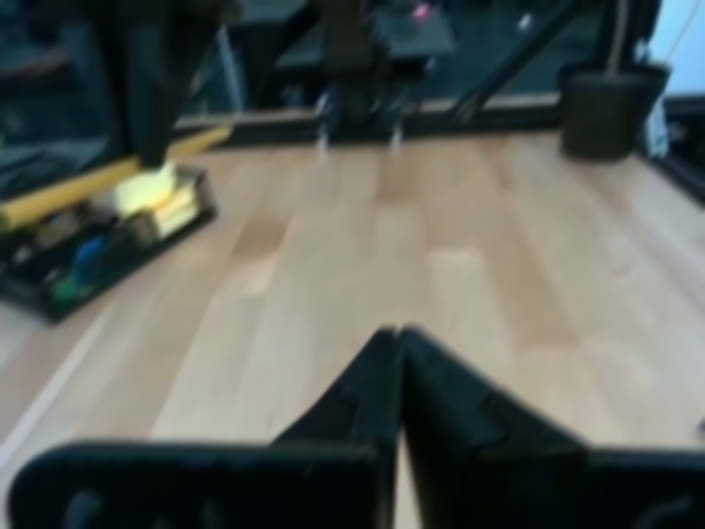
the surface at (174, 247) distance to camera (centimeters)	47.9
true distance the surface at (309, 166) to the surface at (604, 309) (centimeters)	40.2
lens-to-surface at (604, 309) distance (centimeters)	35.8
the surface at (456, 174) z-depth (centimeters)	58.0
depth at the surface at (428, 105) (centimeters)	76.9
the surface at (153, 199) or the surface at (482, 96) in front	surface at (153, 199)
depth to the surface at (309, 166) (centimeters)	63.0
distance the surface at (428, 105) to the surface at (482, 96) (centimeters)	12.2
